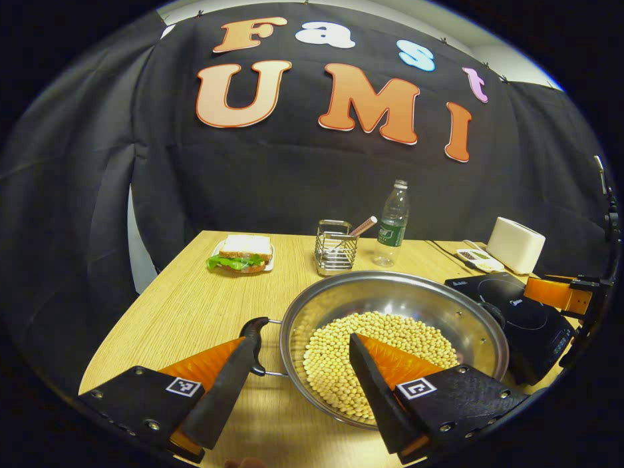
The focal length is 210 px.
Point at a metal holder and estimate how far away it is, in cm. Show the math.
Position in the image: (336, 244)
Edges: (314, 246), (356, 250)
Size in pixels = √((356 − 314)² + (250 − 246)²) = 42 px
Real size ≈ 9.2 cm
Depth = focal length × real size / size in pixels = 210 × 9.2 / 42 = 46.0 cm
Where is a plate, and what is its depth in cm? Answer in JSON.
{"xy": [268, 265], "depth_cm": 43.2}
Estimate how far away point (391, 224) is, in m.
0.465
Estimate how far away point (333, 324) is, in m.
0.275
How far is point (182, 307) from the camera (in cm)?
29.1
